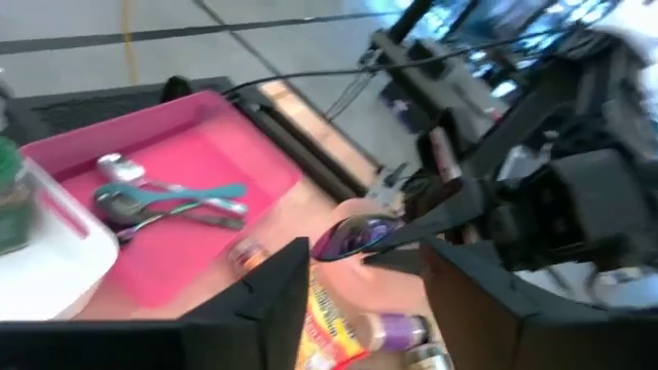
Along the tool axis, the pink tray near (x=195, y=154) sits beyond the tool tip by thirty-six centimetres.
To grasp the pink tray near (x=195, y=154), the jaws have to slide left.
